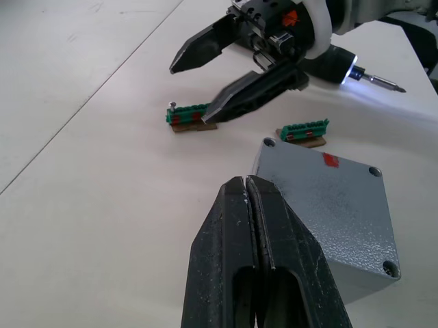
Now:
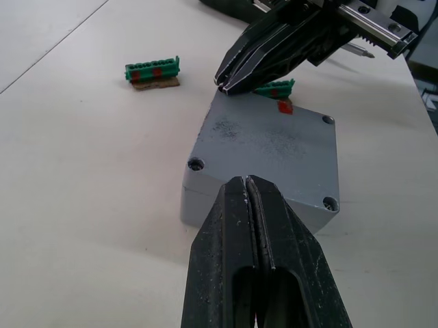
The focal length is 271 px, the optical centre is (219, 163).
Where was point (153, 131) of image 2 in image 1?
[196, 177]
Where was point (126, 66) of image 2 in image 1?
[168, 110]
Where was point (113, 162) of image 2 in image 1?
[160, 212]
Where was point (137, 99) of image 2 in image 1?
[177, 142]
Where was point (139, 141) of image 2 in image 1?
[184, 188]
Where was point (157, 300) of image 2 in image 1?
out of view
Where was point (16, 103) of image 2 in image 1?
[64, 150]
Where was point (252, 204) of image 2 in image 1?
on the gripper
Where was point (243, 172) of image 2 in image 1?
hidden
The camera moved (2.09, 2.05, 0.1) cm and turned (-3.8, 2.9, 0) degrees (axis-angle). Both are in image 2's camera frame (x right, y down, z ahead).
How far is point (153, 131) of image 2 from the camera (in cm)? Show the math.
In image 1: (196, 177)
Lens distortion: small
With the camera's turn undone = (196, 177) rotated by (3.8, -2.9, 0) degrees = (182, 159)
Parallax in x = 182 - 153 = 29 px
Pixels from centre = 182 - 219 = -37 px
Depth = (focal length * move right - pixels from centre * move ahead) / parallax = (271 * 2.09 - (-37) * 0.1) / 29 = (566.39 - (-3.7)) / 29 = 570.09 / 29 = 19.7 cm
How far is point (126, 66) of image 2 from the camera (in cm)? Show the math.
In image 1: (168, 110)
Lens distortion: small
With the camera's turn undone = (168, 110) rotated by (3.8, -2.9, 0) degrees = (153, 90)
Parallax in x = 153 - 126 = 27 px
Pixels from centre = 153 - 219 = -66 px
Depth = (focal length * move right - pixels from centre * move ahead) / parallax = (271 * 2.09 - (-66) * 0.1) / 27 = (566.39 - (-6.6)) / 27 = 572.99 / 27 = 21.2 cm
